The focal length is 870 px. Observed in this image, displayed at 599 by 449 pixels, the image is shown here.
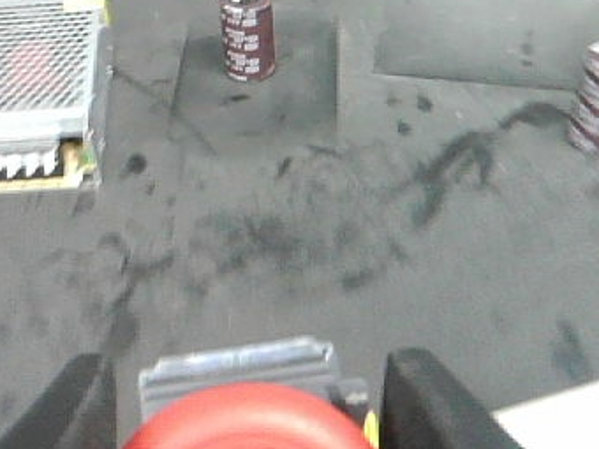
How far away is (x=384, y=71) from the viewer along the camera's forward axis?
0.508m

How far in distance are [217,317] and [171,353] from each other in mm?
26

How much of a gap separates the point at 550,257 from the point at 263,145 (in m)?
0.157

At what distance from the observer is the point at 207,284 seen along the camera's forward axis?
15.94 inches

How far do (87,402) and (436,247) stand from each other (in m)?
0.332

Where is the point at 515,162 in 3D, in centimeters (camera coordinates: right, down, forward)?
(11.0, -3.2, 45.4)

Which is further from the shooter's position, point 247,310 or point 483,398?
point 247,310

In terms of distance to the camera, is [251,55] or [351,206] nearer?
[351,206]

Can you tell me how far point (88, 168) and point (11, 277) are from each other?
0.231 ft

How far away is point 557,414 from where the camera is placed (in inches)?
13.40

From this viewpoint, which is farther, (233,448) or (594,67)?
(594,67)

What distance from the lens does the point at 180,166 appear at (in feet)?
1.505

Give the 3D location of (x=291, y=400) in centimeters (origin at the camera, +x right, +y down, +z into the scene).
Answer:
(-0.1, 2.0, 9.9)

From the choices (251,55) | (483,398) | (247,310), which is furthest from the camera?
(251,55)

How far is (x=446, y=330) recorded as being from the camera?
0.385m

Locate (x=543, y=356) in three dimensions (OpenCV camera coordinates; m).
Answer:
(0.101, 0.055, 0.375)

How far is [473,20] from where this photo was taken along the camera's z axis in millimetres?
538

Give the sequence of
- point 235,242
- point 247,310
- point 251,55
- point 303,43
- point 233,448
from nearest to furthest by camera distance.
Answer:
1. point 233,448
2. point 247,310
3. point 235,242
4. point 251,55
5. point 303,43

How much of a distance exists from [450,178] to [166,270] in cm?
15.1

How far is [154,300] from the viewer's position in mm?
399

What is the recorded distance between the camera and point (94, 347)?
38.1 centimetres

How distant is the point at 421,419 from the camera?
0.314 ft

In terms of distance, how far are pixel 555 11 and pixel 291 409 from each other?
49.4cm
